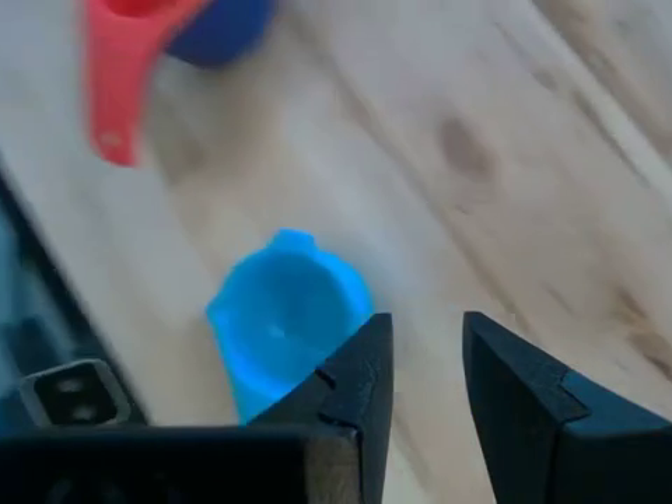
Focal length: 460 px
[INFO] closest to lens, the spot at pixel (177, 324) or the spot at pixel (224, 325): the spot at pixel (224, 325)
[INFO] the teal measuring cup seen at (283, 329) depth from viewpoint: 23.4cm
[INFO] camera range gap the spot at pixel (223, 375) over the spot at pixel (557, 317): 7.5cm
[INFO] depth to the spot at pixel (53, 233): 32.5cm
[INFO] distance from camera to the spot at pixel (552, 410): 5.9cm
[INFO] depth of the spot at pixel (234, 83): 26.5cm
